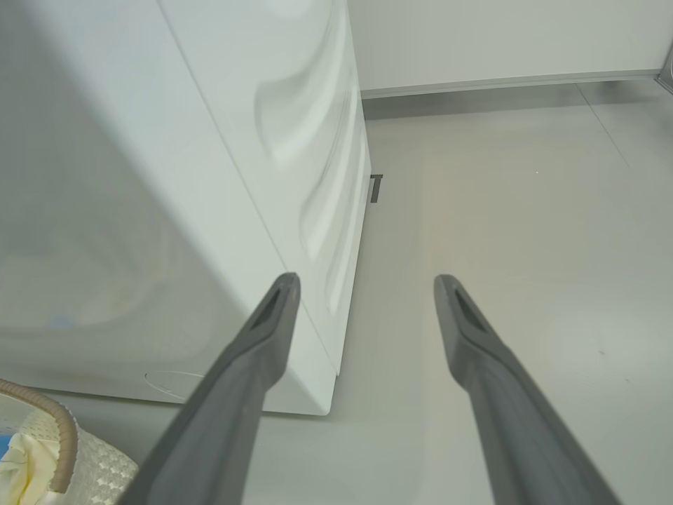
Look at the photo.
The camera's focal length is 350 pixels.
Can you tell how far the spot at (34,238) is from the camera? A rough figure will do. Around 7in.
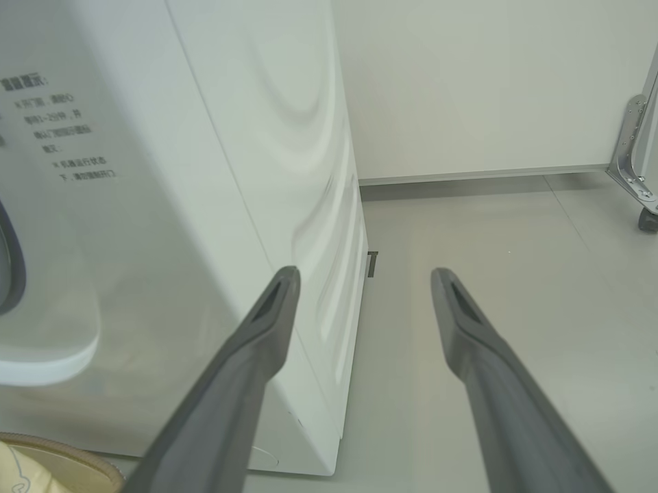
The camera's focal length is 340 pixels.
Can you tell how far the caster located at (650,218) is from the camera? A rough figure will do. Around 25in.
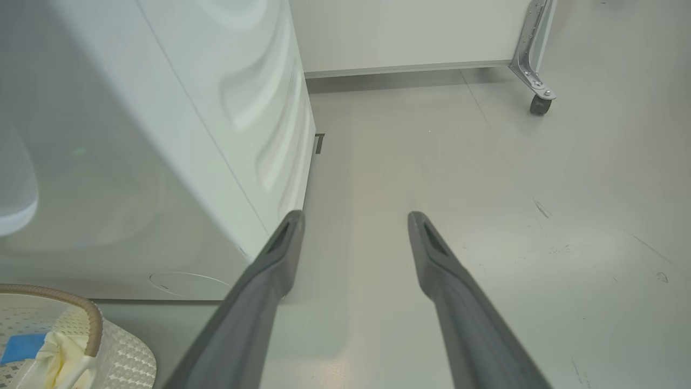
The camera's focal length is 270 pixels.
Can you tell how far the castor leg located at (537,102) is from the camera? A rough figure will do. Around 26in.
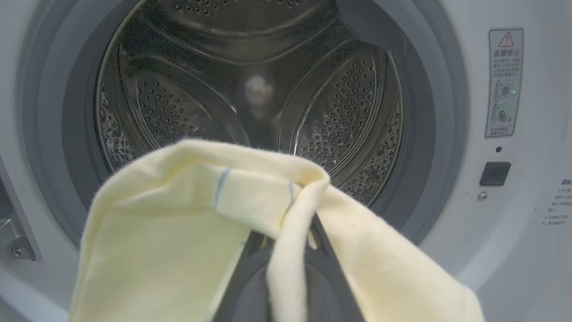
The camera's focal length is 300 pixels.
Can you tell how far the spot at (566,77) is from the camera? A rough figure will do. Around 7in.
